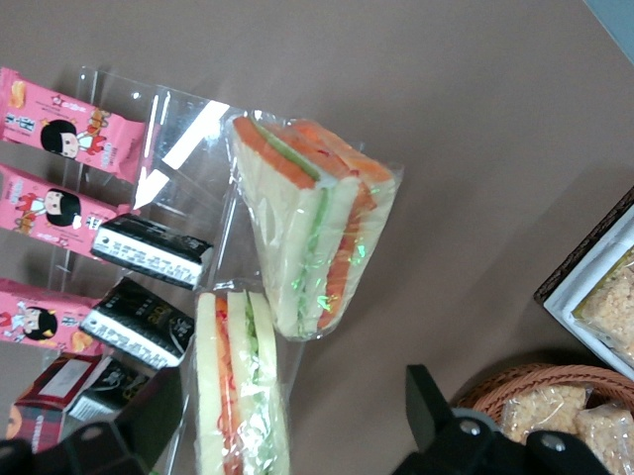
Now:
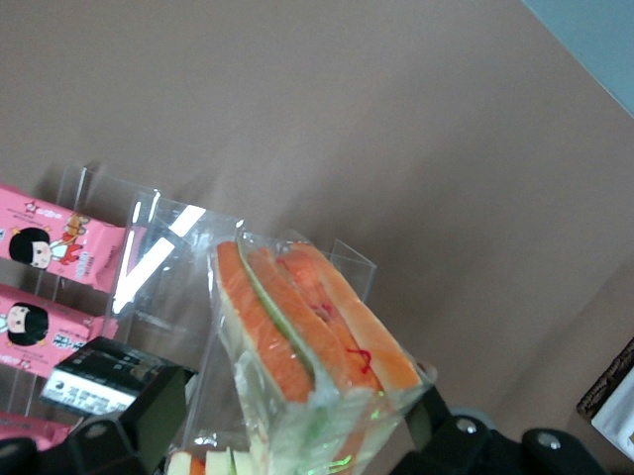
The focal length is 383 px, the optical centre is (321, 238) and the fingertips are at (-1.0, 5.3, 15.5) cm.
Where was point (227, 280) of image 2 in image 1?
[245, 137]
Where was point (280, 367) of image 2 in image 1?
[293, 175]
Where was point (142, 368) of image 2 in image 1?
[168, 234]
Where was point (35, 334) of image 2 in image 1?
[70, 217]
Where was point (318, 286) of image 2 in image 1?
[319, 141]
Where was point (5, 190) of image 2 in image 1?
[32, 84]
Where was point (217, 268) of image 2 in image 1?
[235, 133]
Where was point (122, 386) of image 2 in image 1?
[155, 243]
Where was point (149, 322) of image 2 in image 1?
[166, 209]
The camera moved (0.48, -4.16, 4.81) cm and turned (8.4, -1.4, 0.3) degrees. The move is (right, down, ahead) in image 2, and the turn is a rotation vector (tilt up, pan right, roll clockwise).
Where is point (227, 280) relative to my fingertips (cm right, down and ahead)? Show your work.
Match in image 1: (245, 137)
Lens distortion: small
With the camera's turn undone = (245, 137) rotated by (-8.4, 1.4, -0.3) degrees = (256, 196)
Disparity in y = 196 - 280 = -84 px
Pixels from centre = 196 - 238 = -42 px
Depth = (focal length * move down - pixels from centre * move ahead) / disparity = (383 * (-4.16) - (-42) * 4.81) / (-84) = (-1593.28 - (-202.02)) / (-84) = -1391.26 / (-84) = 16.6 cm
Right of the camera = (x - centre x) * depth / focal length = (227 - 321) * 16.6 / 383 = -4.1 cm
Down from the camera = (y - centre y) * depth / focal length = (280 - 238) * 16.6 / 383 = 1.8 cm
From the fingertips = (right, down, depth) - fingertips = (-4.1, 1.8, 16.6) - (-1.0, 5.3, 15.5) = (-3.1, -3.5, 1.1) cm
Is that point where the fingertips would close? no
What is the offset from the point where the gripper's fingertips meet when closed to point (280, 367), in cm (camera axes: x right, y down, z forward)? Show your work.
Match in image 1: (293, 175)
Lens distortion: small
With the camera's turn undone = (293, 175) rotated by (-8.4, 1.4, -0.3) degrees = (303, 232)
Disparity in y = 232 - 367 = -135 px
Pixels from centre = 232 - 238 = -6 px
Depth = (focal length * move down - pixels from centre * move ahead) / disparity = (383 * (-4.16) - (-6) * 4.81) / (-135) = (-1593.28 - (-28.86)) / (-135) = -1564.42 / (-135) = 11.6 cm
Right of the camera = (x - centre x) * depth / focal length = (280 - 321) * 11.6 / 383 = -1.2 cm
Down from the camera = (y - centre y) * depth / focal length = (367 - 238) * 11.6 / 383 = 3.9 cm
From the fingertips = (right, down, depth) - fingertips = (-1.2, 3.9, 11.6) - (-1.0, 5.3, 15.5) = (-0.2, -1.4, -3.9) cm
Is that point where the fingertips would close? no
